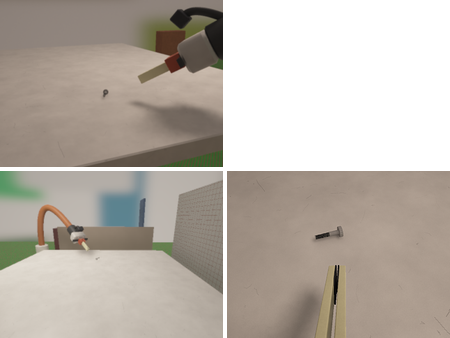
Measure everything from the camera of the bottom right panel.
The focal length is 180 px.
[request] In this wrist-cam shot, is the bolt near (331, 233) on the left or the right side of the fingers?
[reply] The bolt near (331, 233) lies to the gripper's left.
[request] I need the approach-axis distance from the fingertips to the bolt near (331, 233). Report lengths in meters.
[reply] Along where the gripper points, the separation between its tips and the bolt near (331, 233) is 0.081 meters.
